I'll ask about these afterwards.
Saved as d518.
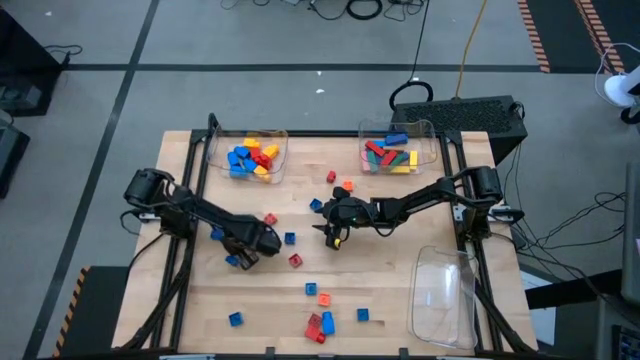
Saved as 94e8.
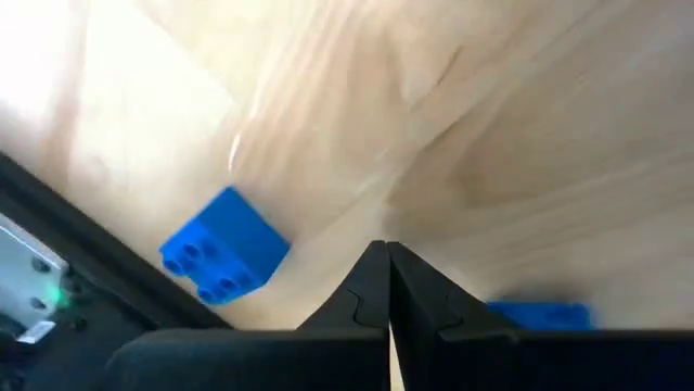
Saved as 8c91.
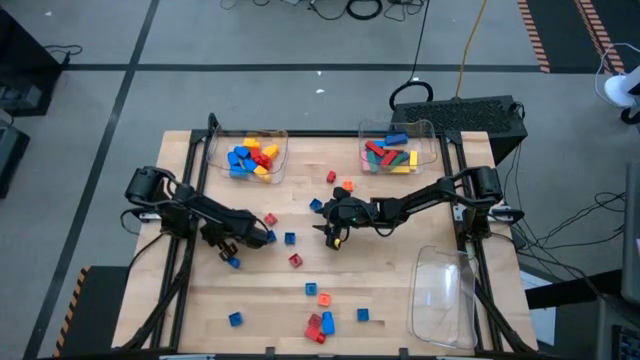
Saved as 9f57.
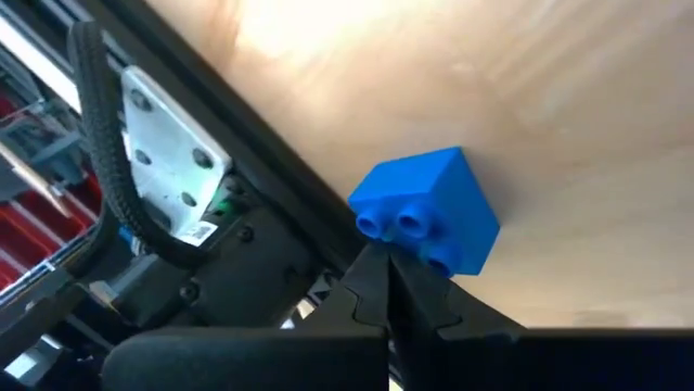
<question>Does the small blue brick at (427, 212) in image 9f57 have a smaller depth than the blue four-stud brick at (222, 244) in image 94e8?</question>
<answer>Yes.</answer>
